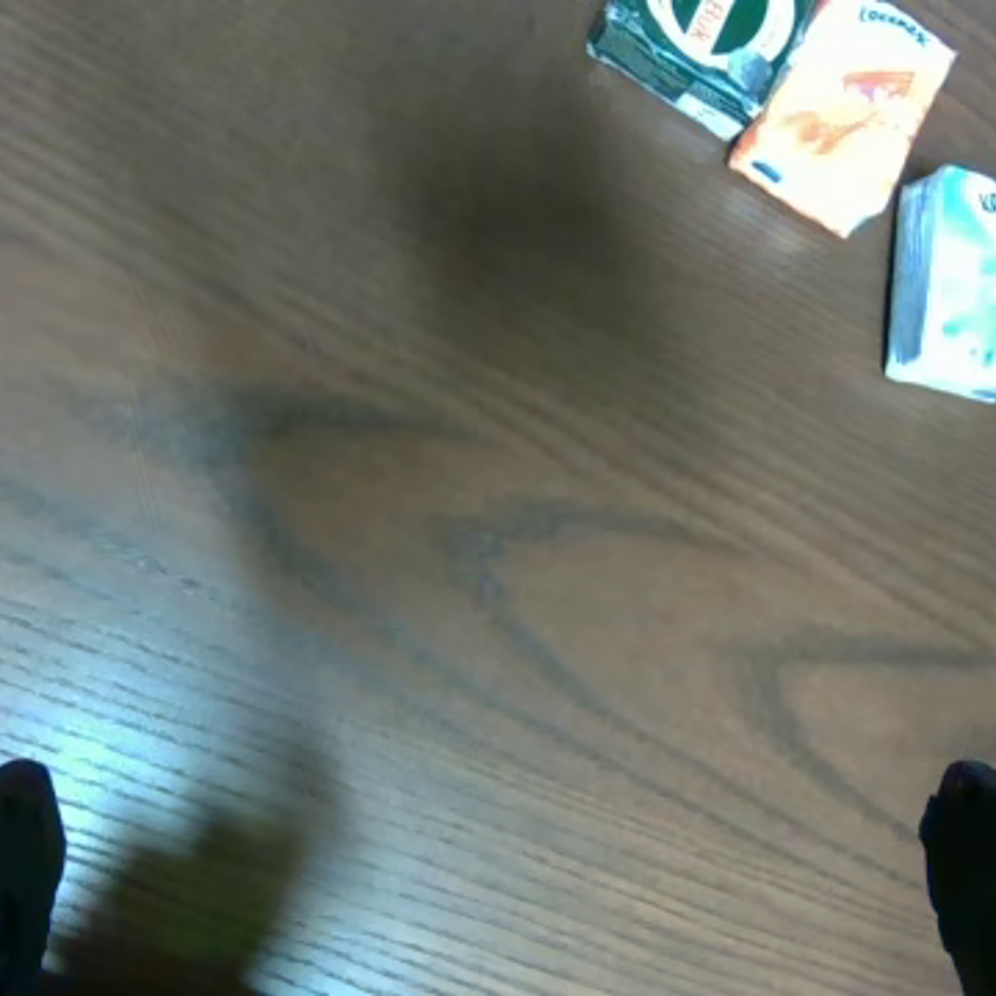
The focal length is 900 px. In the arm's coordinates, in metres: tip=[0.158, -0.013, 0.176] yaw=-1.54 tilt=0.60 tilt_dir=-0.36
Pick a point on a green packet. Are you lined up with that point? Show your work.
Green packet: at (695, 45)
Where the gripper would land if lowered vertically: (329, 665)
Gap right in the image ≈ 0.110 m
Gap up in the image ≈ 0.199 m
Image right, in the arm's axes = (cos(yaw), sin(yaw)) = (cos(-1.54), sin(-1.54)) = (0.031, -1.000)
Image up, in the arm's axes = (-sin(yaw), cos(yaw)) = (1.000, 0.031)
Move = gap right × image right + gap up × image up = 0.110 × (0.031, -1.000) + 0.199 × (1.000, 0.031) = (0.202, -0.104) m
New position = tip + move = (0.158, -0.013) + (0.202, -0.104) = (0.360, -0.117) m
Length of the move = √(0.202² + (-0.104)²) = 0.227 m
Lined up (within 0.02 m)? 0.227 ≥ 0.02, so no
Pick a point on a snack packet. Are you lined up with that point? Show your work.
Snack packet: at (825, 142)
Where the gripper would land if lowered vertically: (329, 665)
Gap right in the image ≈ 0.158 m
Gap up in the image ≈ 0.173 m
Image right, in the arm's axes = (cos(yaw), sin(yaw)) = (cos(-1.54), sin(-1.54)) = (0.031, -1.000)
Image up, in the arm's axes = (-sin(yaw), cos(yaw)) = (1.000, 0.031)
Move = gap right × image right + gap up × image up = 0.158 × (0.031, -1.000) + 0.173 × (1.000, 0.031) = (0.178, -0.153) m
New position = tip + move = (0.158, -0.013) + (0.178, -0.153) = (0.336, -0.166) m
Length of the move = √(0.178² + (-0.153)²) = 0.235 m
Lined up (within 0.02 m)? 0.235 ≥ 0.02, so no
